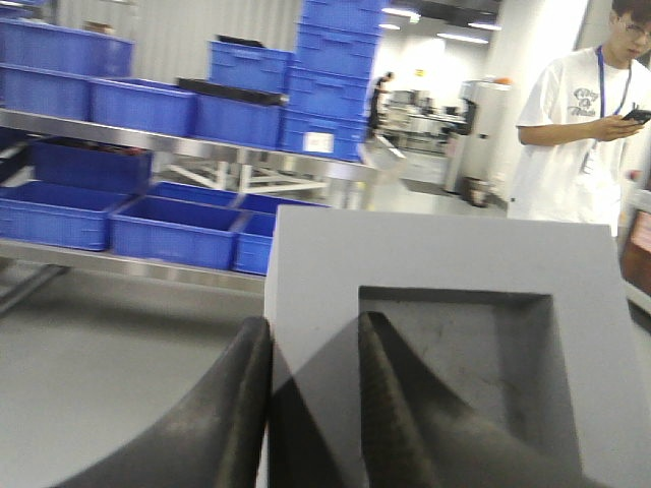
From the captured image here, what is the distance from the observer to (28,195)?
2116 mm

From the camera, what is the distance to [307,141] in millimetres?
1958

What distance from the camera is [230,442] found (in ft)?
0.233

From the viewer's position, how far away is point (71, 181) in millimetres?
2236

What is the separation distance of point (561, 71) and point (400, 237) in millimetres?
1836

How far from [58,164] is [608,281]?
241.5cm

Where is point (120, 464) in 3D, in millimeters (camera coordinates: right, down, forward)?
(-24, 30, 63)

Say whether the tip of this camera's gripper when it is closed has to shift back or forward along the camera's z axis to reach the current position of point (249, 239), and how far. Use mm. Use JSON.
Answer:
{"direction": "forward", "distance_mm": 1832}

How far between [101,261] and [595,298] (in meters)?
1.985

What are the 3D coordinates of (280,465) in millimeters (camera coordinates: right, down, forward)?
(-8, 54, 113)

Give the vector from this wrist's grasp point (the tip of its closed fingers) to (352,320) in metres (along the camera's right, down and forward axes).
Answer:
(0.009, -0.005, 0.005)

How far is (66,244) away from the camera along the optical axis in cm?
195.3

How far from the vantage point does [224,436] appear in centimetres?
7.1

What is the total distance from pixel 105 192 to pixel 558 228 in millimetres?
2282

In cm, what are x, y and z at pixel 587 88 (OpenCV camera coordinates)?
(89.4, -43.9, 167.7)

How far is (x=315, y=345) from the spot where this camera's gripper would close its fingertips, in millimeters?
2

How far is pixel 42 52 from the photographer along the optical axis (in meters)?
1.865

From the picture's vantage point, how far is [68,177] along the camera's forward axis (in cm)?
223.1

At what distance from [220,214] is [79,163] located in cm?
64.5

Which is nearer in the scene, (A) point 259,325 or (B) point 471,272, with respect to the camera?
(A) point 259,325

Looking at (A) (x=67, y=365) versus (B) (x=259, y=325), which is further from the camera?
(A) (x=67, y=365)

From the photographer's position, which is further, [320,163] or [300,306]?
[320,163]

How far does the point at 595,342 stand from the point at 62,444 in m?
1.727

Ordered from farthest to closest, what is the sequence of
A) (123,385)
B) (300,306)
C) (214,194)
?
1. (214,194)
2. (123,385)
3. (300,306)

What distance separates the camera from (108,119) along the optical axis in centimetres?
182.0

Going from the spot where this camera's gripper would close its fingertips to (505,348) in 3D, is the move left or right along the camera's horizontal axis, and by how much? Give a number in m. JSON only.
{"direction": "right", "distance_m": 0.051}

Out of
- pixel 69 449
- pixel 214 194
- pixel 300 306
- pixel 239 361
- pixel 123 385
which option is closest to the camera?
pixel 239 361
